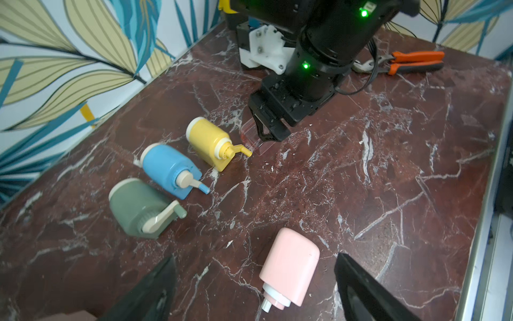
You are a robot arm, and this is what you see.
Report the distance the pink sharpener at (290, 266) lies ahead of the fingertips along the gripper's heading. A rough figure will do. 7 cm
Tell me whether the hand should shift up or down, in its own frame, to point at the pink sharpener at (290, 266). down
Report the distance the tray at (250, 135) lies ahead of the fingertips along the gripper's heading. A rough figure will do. 30 cm
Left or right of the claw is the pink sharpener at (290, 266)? right
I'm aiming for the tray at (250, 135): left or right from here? left
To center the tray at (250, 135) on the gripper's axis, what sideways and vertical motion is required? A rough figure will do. 1 cm left, 4 cm down
